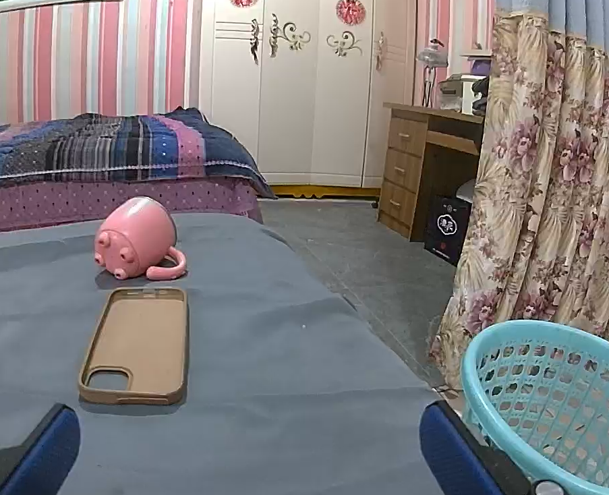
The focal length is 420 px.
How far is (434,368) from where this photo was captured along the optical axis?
117.3cm

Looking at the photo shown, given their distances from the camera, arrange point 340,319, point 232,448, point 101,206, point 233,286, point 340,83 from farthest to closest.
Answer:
1. point 340,83
2. point 101,206
3. point 233,286
4. point 340,319
5. point 232,448

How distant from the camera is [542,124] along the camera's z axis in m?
0.78

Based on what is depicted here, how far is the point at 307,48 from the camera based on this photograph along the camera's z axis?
260.6 centimetres

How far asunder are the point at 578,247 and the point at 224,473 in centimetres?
105.6

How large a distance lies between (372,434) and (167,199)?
3.819ft

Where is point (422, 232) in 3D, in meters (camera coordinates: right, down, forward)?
(0.666, -0.092, 2.281)

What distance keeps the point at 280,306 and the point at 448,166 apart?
79.31 inches

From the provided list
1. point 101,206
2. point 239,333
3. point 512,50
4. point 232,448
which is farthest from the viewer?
point 101,206

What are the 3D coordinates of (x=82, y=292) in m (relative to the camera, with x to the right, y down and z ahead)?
(-0.221, 0.042, 0.372)

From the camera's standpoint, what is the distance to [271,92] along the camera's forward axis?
2.63m

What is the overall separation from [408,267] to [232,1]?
1.96 meters

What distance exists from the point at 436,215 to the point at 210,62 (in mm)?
1649

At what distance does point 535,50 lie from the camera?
0.71 meters

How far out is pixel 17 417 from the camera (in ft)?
0.68

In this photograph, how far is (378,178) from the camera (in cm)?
310.6

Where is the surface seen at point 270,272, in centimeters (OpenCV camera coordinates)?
(-3.7, 2.7, 45.3)

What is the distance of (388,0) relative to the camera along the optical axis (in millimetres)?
2664

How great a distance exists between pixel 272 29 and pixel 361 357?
2.66 metres

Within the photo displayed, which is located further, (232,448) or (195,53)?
(195,53)

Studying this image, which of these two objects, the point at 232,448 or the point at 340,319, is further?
the point at 340,319

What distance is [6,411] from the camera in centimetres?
20.7

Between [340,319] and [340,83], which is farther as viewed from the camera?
[340,83]
